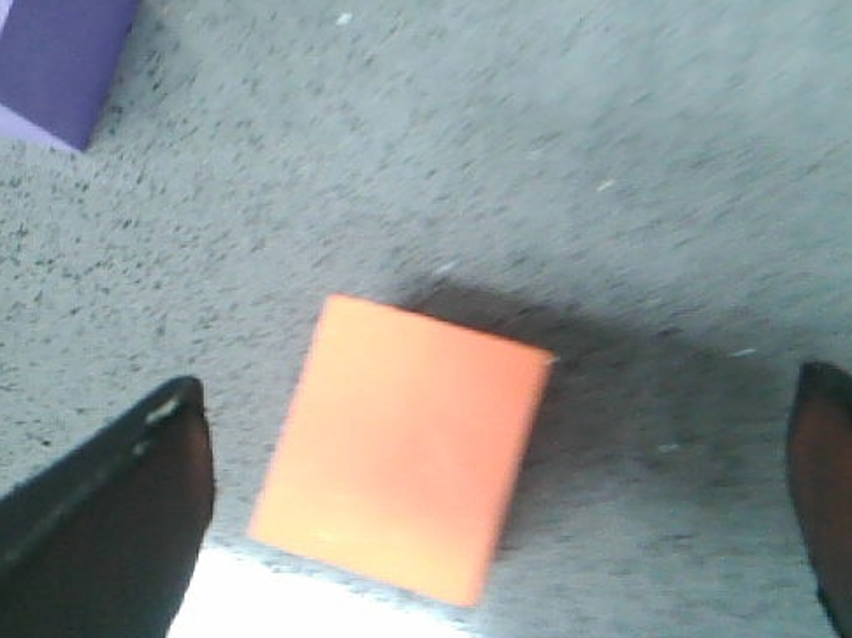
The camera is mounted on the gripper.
State the gripper-frame displacement from the fingertips to the orange block at column 389, row 484. Answer: Left 3.0 centimeters / down 6.7 centimeters / forward 7.4 centimeters
Is it a move to the right to line the TCP up with the purple foam cube at column 37, row 4? Yes or no? Answer: No
How far forward along the gripper's axis does the purple foam cube at column 37, row 4 sit relative to the gripper's fingertips? Answer: 15.3 centimeters
Relative to the claw's center line in the wrist camera, how far up or down is the purple foam cube at column 37, row 4? Answer: Up 3.6 centimeters
